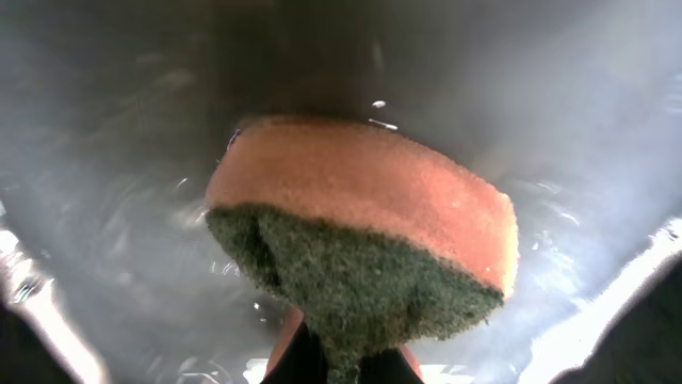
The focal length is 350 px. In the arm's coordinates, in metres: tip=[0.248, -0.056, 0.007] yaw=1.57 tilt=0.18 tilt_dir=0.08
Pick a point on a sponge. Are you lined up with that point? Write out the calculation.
Sponge: pixel (362, 203)
Going straight down, the gripper lands at: (339, 296)
Error right in the picture ≈ 0.004 m
Error up in the picture ≈ 0.046 m
Picture right, in the arm's axes = (cos(yaw), sin(yaw)) = (cos(1.57), sin(1.57)) = (0.001, 1.000)
Picture up, in the arm's axes = (-sin(yaw), cos(yaw)) = (-1.000, 0.001)
Move = error right × picture right + error up × picture up = 0.004 × (0.001, 1.000) + 0.046 × (-1.000, 0.001) = (-0.046, 0.004) m
Target = tip + move = (0.248, -0.056) + (-0.046, 0.004) = (0.202, -0.052) m
Distance to move = √((-0.046)² + 0.004²) = 0.046 m
Lined up (within 0.02 m)? 0.046 ≥ 0.02, so no
